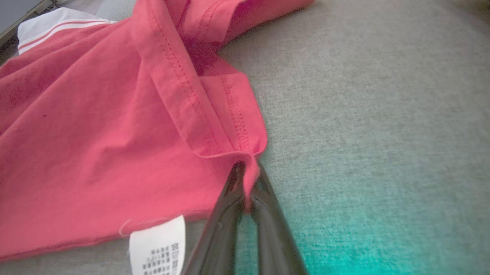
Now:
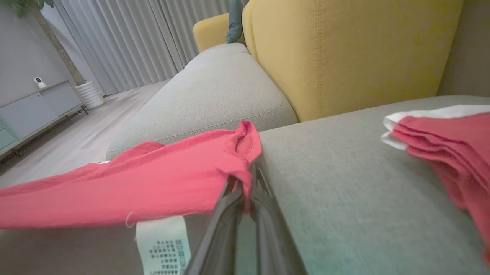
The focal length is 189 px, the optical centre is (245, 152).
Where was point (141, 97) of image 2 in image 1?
out of view
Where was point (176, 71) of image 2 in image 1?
out of view
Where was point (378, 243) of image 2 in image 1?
[437, 55]
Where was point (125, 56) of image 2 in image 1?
out of view
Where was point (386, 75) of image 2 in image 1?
out of view
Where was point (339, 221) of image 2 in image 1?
[391, 38]
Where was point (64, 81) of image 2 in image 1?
out of view
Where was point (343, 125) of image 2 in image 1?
out of view
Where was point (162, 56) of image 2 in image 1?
out of view
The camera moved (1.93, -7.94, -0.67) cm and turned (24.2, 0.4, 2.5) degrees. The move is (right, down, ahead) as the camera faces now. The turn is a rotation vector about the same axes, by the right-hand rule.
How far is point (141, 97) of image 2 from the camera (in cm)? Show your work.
Same point in image 1: out of view, so can't triangulate
Estimated depth ≈ 268.4 cm
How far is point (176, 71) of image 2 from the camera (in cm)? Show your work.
Same point in image 1: out of view, so can't triangulate
Estimated depth ≈ 342.1 cm
